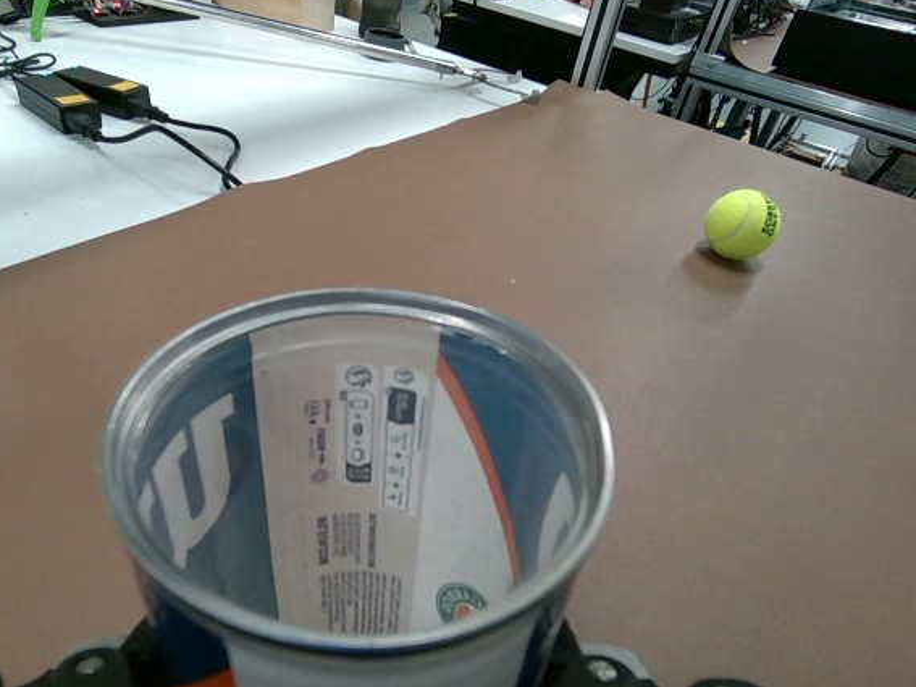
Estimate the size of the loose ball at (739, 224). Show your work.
Real span: about 6.9 cm
Endpoints: (715, 200), (764, 249)
Span in the image = sqrt((764 - 715)^2 + (249 - 200)^2) = 69 px
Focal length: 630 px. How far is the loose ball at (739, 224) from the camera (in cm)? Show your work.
Distance from the camera = focal length * real span / span in the image = 630 * 6.9 / 69 = 63.0 cm
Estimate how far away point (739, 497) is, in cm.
38.7
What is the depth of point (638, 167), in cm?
81.3
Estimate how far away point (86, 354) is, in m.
0.405
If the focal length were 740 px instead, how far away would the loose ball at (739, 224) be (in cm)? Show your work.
Distance from the camera = focal length * real span / span in the image = 740 * 6.9 / 69 = 74.0 cm
